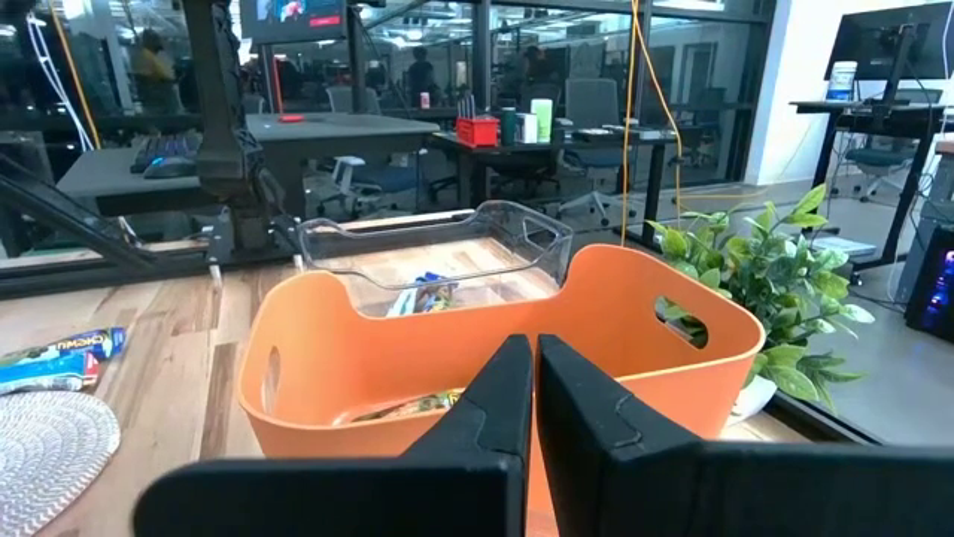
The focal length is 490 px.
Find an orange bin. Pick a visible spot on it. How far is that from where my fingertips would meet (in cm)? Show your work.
Where the fingertips would meet: at (533, 349), depth ≈ 10.9 cm
Orange bin: at (339, 363), depth ≈ 36.5 cm
Ahead = object depth - fingertip depth = 36.5 - 10.9 = 25.6 cm
Right of the fingertips ≈ -12.2 cm
Down from the fingertips ≈ 5.4 cm
Total distance = √(ahead² + right² + down²) = √(25.6² + (-12.2)² + 5.4²) = 28.9 cm
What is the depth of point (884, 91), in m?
2.60
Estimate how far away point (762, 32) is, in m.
4.53
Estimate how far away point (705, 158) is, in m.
4.79
